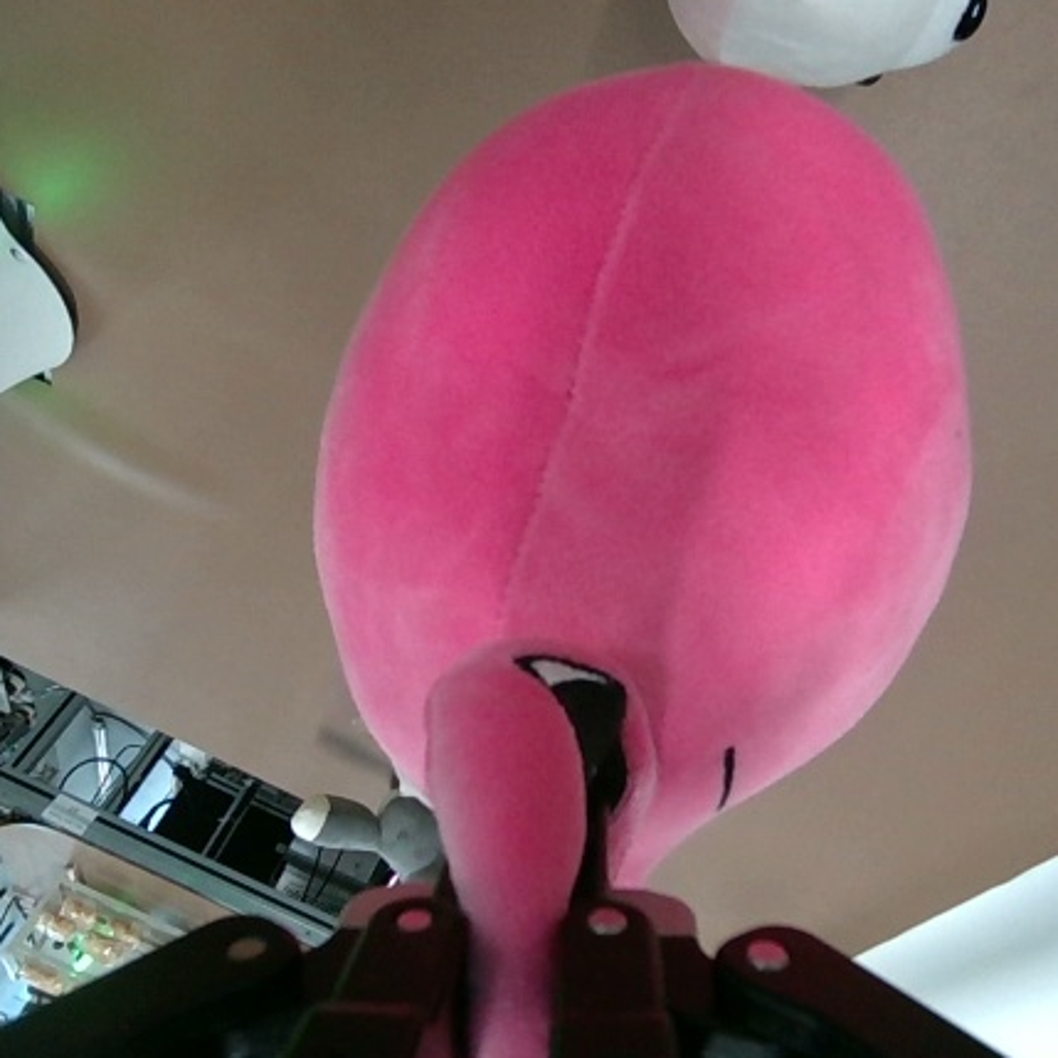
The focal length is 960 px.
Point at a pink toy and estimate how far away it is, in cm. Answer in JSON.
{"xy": [649, 445], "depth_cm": 17.0}
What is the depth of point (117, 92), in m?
0.58
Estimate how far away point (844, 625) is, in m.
0.17
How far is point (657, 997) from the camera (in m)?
0.10
